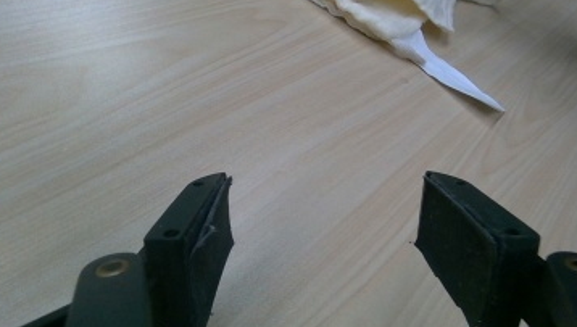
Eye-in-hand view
The spot at column 432, row 18 vs the spot at column 350, row 264, which is nearer the lens? the spot at column 350, row 264
depth from camera for the spot at column 224, row 65 0.213 m
Determine the distance from the spot at column 86, row 161 to the spot at column 350, row 264. 0.128 m
Tell me if the spot at column 86, row 161 is farther away than the spot at column 166, row 42. Answer yes or no. no
Quick one: depth of the spot at column 386, row 223? 0.178 m
How far away from the viewer does the spot at column 23, row 82 sit? 0.172 m
